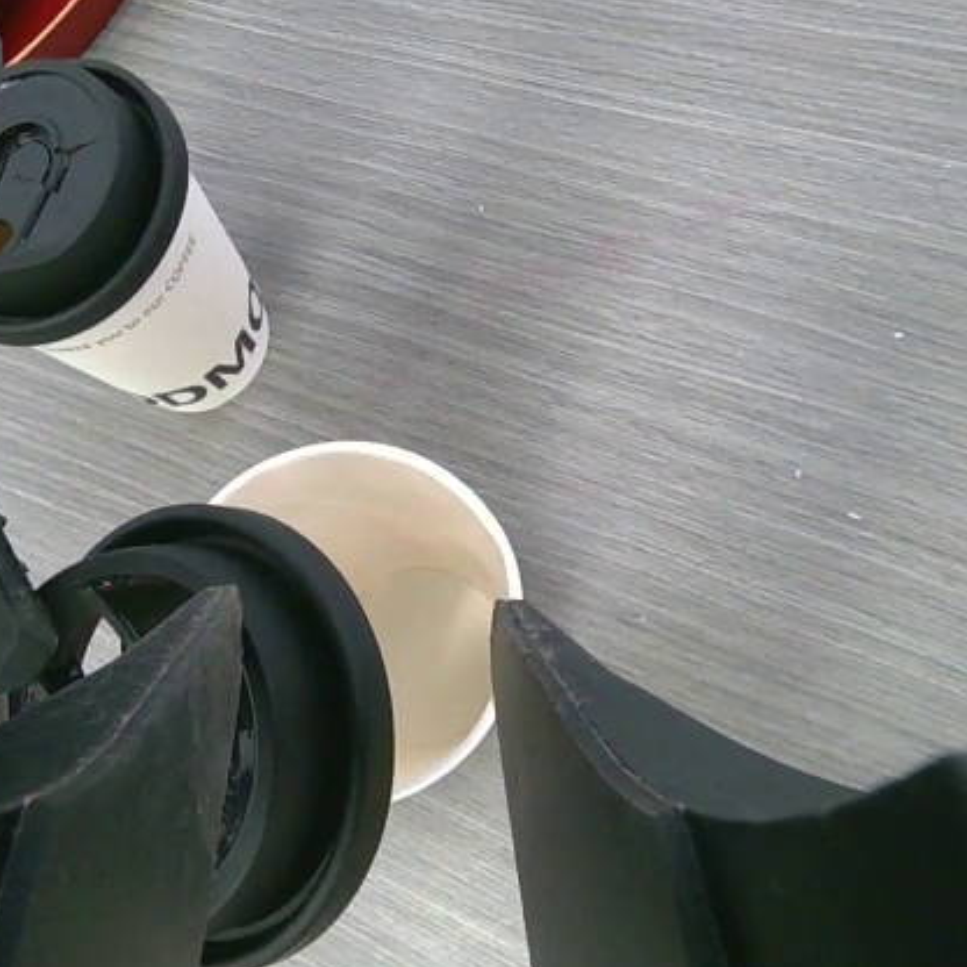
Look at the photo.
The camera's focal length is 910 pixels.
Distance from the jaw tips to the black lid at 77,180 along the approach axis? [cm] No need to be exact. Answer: about 15cm
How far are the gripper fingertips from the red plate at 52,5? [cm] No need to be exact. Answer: about 40cm
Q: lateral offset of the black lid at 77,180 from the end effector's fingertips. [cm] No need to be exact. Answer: 8cm to the left
